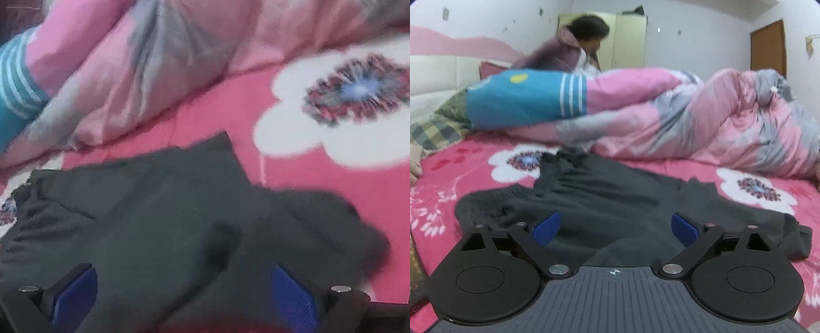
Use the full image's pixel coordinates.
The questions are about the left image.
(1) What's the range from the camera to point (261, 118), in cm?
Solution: 42.8 centimeters.
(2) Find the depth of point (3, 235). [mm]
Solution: 516 millimeters.
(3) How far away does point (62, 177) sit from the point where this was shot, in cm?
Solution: 50.7 centimeters.
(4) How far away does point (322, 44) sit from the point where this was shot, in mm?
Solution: 454 millimeters.
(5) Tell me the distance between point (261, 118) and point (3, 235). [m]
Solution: 0.411 meters.
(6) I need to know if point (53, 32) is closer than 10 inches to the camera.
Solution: No.
